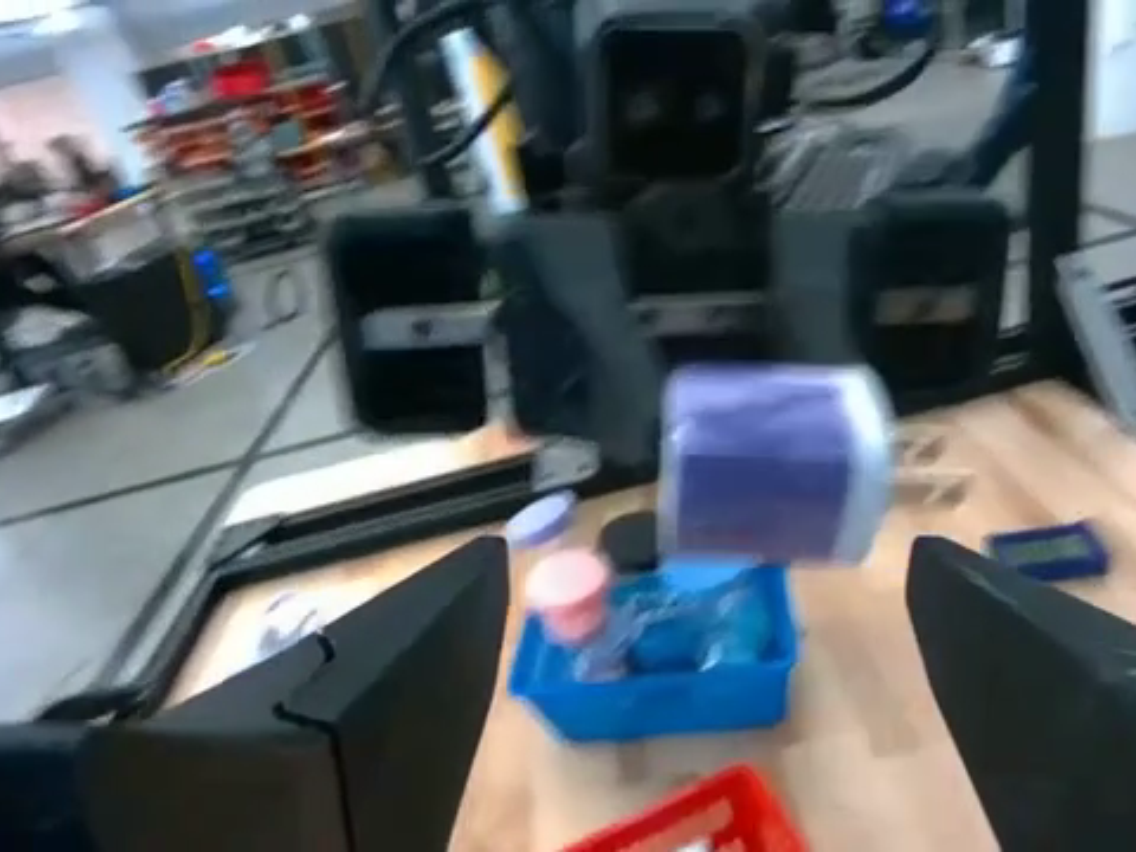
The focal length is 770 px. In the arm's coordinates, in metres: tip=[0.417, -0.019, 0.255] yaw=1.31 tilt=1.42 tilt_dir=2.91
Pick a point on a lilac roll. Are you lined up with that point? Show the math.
Lilac roll: at (775, 462)
Spot straight below the gripper: below the image
Gap right in the image ~ 0.011 m
Gap up in the image ~ 0.015 m
Image right, in the arm's axes = (cos(yaw), sin(yaw)) = (cos(1.31), sin(1.31)) = (0.258, 0.966)
Image up, in the arm's axes = (-sin(yaw), cos(yaw)) = (-0.966, 0.258)
Move = gap right * image right + gap up * image up = 0.011 * (0.258, 0.966) + 0.015 * (-0.966, 0.258) = (-0.012, 0.014) m
Target = tip + move = (0.417, -0.019) + (-0.012, 0.014) = (0.405, -0.005) m
Distance to move = sqrt((-0.012)**2 + 0.014**2) = 0.018 m
Lined up (within 0.02 m)? 0.018 < 0.02, so yes
